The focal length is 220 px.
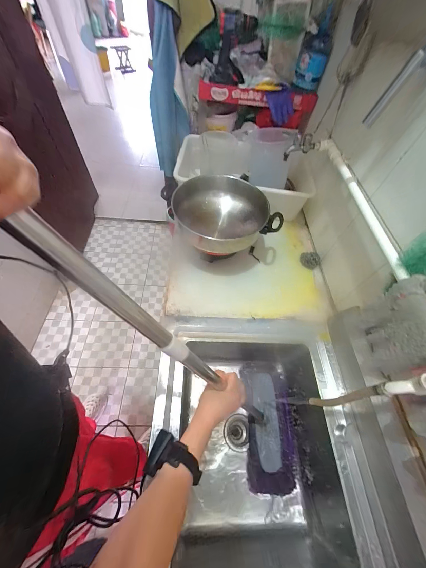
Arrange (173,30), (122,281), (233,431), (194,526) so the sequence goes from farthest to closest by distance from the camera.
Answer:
(122,281) > (173,30) > (233,431) > (194,526)

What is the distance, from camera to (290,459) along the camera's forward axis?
716mm

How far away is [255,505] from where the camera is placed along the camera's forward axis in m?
0.67

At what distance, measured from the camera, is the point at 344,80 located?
0.71 metres

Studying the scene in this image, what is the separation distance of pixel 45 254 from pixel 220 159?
1.01 metres

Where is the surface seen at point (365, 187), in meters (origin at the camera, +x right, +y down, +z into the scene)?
(0.478, -0.302, 0.684)

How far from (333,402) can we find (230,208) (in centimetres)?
72.4

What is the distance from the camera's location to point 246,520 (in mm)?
646

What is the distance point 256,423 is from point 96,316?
1.21 metres

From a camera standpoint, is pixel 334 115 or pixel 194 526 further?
pixel 334 115

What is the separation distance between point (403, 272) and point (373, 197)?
30.1cm

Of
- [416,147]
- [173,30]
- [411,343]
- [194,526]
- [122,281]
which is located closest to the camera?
[411,343]

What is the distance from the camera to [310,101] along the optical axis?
1027 mm

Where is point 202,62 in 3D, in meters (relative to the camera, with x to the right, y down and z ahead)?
(-0.046, -1.023, 1.013)

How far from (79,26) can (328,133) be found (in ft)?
5.21

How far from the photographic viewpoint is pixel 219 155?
0.99 m

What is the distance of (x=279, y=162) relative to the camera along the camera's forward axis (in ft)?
3.08

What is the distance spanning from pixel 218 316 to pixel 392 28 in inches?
40.43

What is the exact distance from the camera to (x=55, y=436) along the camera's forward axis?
0.36 metres

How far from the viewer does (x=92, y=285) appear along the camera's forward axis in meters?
0.22

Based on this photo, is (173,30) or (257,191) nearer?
(257,191)

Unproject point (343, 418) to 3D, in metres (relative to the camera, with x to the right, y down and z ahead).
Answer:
(0.360, 0.372, 0.603)
